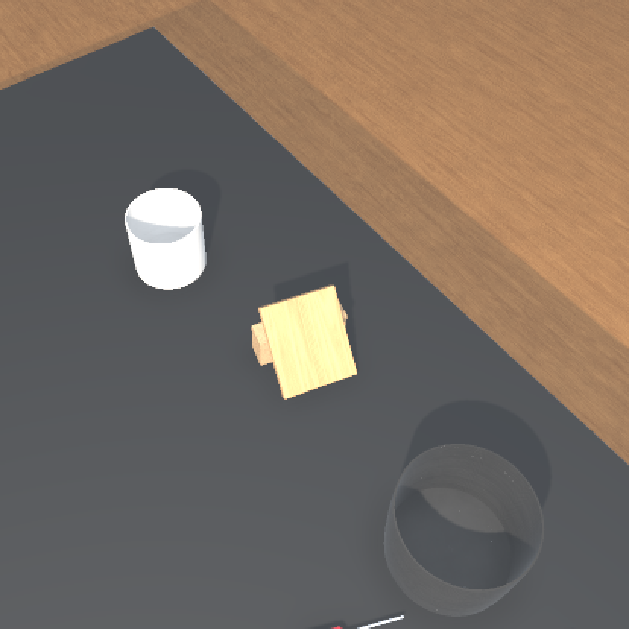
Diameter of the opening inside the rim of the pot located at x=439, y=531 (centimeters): 16.5cm
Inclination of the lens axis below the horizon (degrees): 56 deg
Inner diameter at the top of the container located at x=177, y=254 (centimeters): 11.0cm
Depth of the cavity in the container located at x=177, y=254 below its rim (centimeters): 10.3cm
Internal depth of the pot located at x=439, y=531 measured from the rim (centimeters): 12.1cm
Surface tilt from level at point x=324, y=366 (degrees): 44 deg
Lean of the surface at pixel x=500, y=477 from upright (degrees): 1 deg
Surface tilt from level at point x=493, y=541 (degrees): 0 deg
